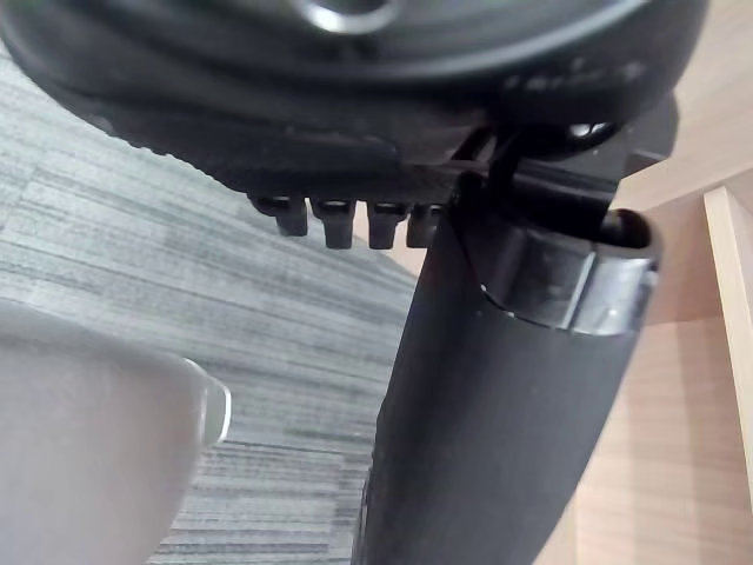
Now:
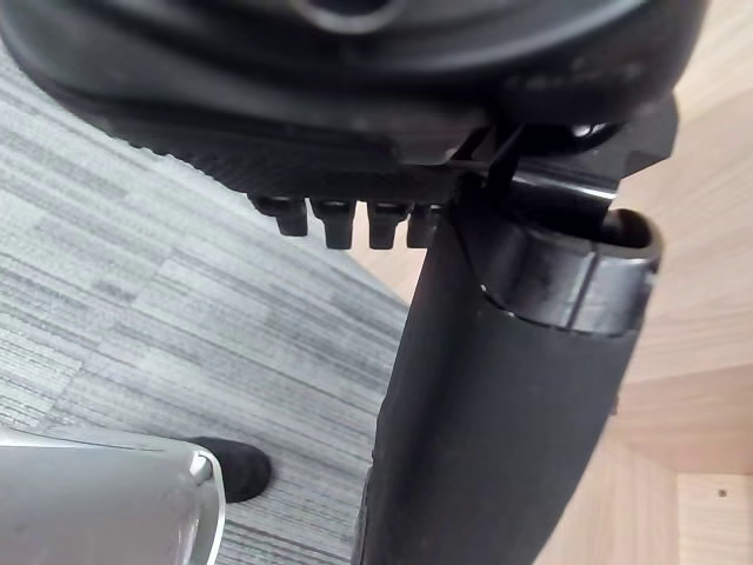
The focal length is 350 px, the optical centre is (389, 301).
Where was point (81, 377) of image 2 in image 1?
out of view
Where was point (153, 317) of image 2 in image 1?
[29, 247]
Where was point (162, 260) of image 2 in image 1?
[25, 183]
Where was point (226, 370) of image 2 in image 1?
[130, 296]
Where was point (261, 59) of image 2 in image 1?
on the gripper
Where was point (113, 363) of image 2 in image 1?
out of view
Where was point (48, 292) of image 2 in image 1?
out of view
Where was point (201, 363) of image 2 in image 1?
[99, 291]
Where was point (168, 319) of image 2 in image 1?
[48, 248]
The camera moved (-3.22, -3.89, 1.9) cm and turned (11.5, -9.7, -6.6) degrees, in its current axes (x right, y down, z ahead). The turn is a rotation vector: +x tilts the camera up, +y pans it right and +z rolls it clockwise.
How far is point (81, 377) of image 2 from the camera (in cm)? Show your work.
Match in image 1: out of view, so can't triangulate
Estimated depth: about 42.3 cm
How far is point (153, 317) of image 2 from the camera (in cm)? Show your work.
Match in image 1: (29, 247)
Lens distortion: small
With the camera's turn undone = (29, 247) rotated by (-11.5, 9.7, 6.6) degrees = (142, 289)
Shift in y = 289 - 317 = -28 px
Pixels from centre = 289 - 301 = -12 px
Depth = (focal length * move down - pixels from centre * move ahead) / shift = (350 * (-3.89) - (-12) * 1.9) / (-28) = (-1361.5 - (-22.8)) / (-28) = -1338.7 / (-28) = 47.8 cm
